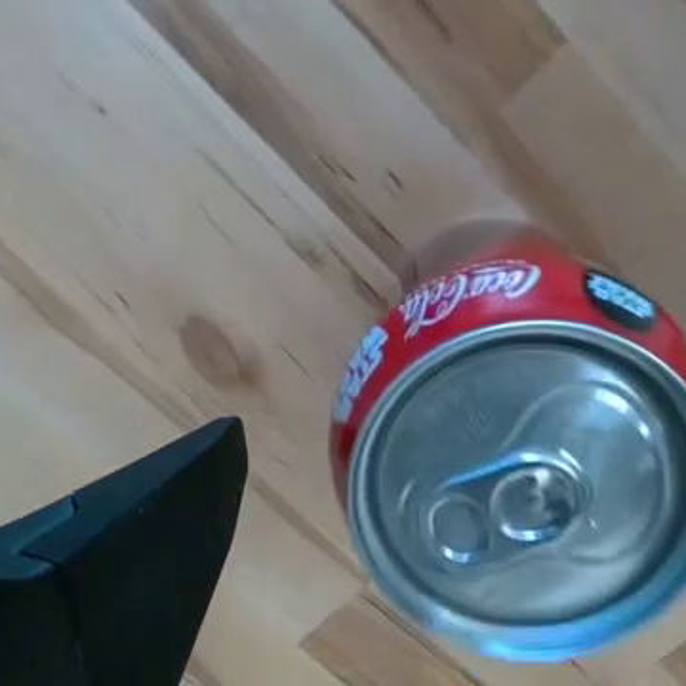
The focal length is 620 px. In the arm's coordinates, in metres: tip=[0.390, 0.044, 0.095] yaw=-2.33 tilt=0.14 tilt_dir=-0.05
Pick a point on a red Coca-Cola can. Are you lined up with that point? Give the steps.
Red Coca-Cola can: pixel (524, 458)
Going straight down, the gripper lands at: (492, 451)
Error right in the image ≈ 0.004 m
Error up in the image ≈ 0.008 m
Image right, in the arm's axes = (cos(yaw), sin(yaw)) = (cos(-2.33), sin(-2.33)) = (-0.688, -0.725)
Image up, in the arm's axes = (-sin(yaw), cos(yaw)) = (0.725, -0.688)
Move = error right × image right + error up × image up = 0.004 × (-0.688, -0.725) + 0.008 × (0.725, -0.688) = (0.003, -0.008) m
New position = tip + move = (0.390, 0.044) + (0.003, -0.008) = (0.393, 0.036) m
Distance to move = √(0.003² + (-0.008)²) = 0.009 m
Lined up (within 0.02 m)? 0.009 < 0.02, so yes
